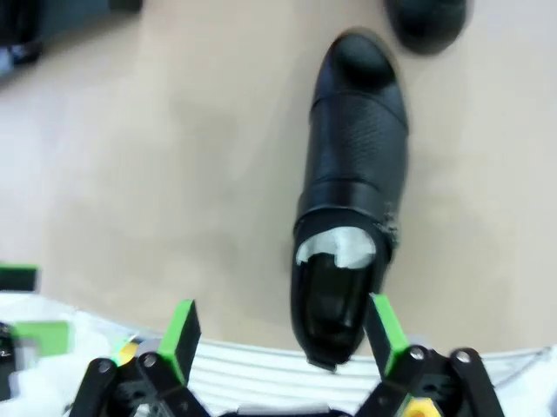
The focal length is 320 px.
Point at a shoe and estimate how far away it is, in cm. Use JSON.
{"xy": [345, 228], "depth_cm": 19.4}
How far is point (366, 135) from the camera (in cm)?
21.9
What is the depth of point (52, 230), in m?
0.388
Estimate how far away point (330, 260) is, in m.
0.199
